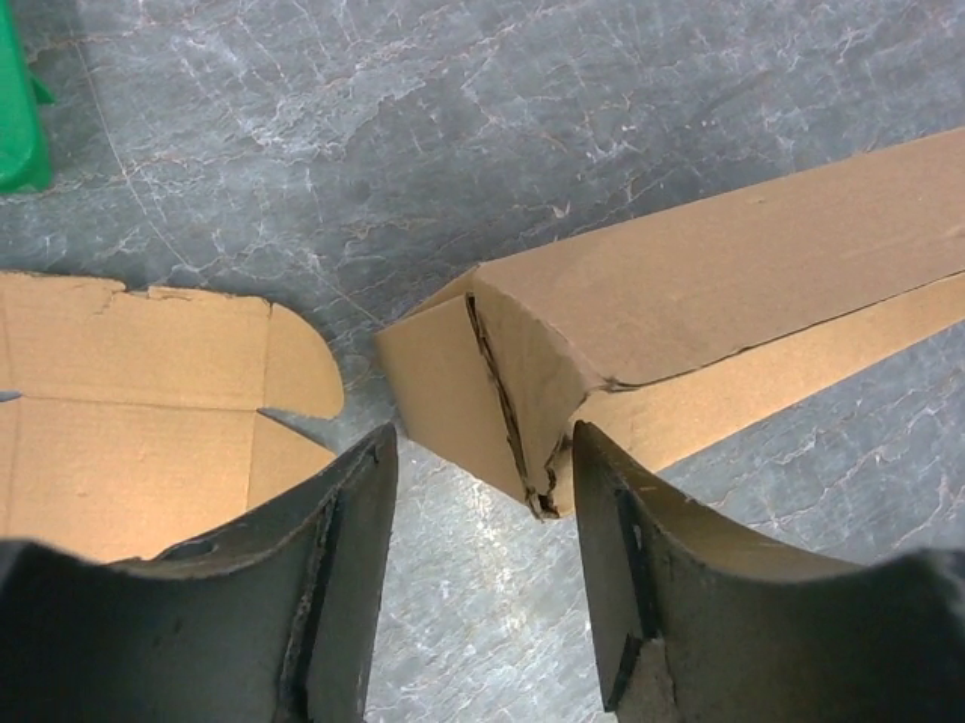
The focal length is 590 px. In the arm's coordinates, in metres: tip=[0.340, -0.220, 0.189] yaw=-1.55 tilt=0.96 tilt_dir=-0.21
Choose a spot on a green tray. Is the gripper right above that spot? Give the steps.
Green tray: pixel (24, 166)
Spot straight below the gripper: (385, 417)
Gap right in the image ≈ -0.142 m
Gap up in the image ≈ 0.098 m
Image right, in the arm's axes = (cos(yaw), sin(yaw)) = (cos(-1.55), sin(-1.55)) = (0.021, -1.000)
Image up, in the arm's axes = (-sin(yaw), cos(yaw)) = (1.000, 0.021)
Move = gap right × image right + gap up × image up = -0.142 × (0.021, -1.000) + 0.098 × (1.000, 0.021) = (0.095, 0.144) m
Target = tip + move = (0.340, -0.220) + (0.095, 0.144) = (0.435, -0.076) m
Length of the move = √(0.095² + 0.144²) = 0.173 m
Lined up (within 0.02 m)? 0.173 ≥ 0.02, so no
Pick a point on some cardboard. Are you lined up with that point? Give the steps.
Cardboard: pixel (679, 324)
Spot straight below the gripper: (385, 417)
Gap right in the image ≈ 0.049 m
Gap up in the image ≈ 0.029 m
Image right, in the arm's axes = (cos(yaw), sin(yaw)) = (cos(-1.55), sin(-1.55)) = (0.021, -1.000)
Image up, in the arm's axes = (-sin(yaw), cos(yaw)) = (1.000, 0.021)
Move = gap right × image right + gap up × image up = 0.049 × (0.021, -1.000) + 0.029 × (1.000, 0.021) = (0.030, -0.048) m
Target = tip + move = (0.340, -0.220) + (0.030, -0.048) = (0.370, -0.268) m
Length of the move = √(0.030² + (-0.048)²) = 0.057 m
Lined up (within 0.02 m)? 0.057 ≥ 0.02, so no
